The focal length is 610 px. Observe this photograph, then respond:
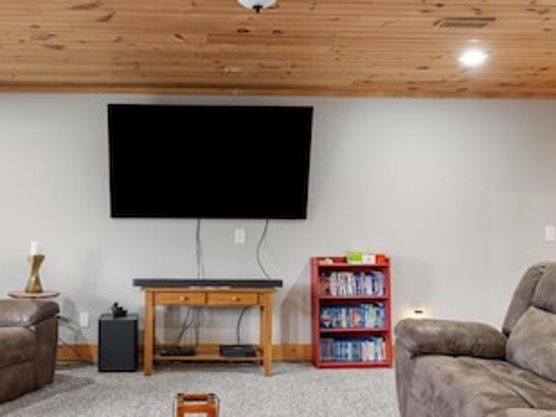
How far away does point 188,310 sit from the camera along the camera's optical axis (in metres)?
5.07

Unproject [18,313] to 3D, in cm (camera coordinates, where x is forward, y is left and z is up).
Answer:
(403, 179, -73)

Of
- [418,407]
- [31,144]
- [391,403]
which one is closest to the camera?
[418,407]

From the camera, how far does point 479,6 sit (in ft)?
10.6

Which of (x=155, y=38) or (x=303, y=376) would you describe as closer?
(x=155, y=38)

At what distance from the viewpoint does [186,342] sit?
5069 millimetres

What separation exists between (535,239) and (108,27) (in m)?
4.10

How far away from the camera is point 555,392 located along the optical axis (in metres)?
2.86

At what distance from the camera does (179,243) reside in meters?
5.11

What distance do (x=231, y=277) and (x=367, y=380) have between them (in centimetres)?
138

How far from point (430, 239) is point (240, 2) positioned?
3.27 metres

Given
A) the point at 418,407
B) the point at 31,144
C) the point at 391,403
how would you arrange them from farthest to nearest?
the point at 31,144
the point at 391,403
the point at 418,407

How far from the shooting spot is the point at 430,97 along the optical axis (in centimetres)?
547

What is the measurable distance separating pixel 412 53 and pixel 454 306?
2413mm

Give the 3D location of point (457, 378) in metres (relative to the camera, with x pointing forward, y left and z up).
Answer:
(2.96, -0.83, -0.80)

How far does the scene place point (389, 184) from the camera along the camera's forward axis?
5.43 m

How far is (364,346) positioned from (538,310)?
6.28ft

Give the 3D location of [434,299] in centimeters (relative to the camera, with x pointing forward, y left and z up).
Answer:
(547, -134, -79)

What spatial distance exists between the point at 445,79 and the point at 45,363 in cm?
368

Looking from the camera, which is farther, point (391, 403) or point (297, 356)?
point (297, 356)

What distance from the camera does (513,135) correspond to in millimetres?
5581

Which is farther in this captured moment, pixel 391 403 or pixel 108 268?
pixel 108 268

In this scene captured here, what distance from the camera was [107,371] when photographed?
4560 millimetres
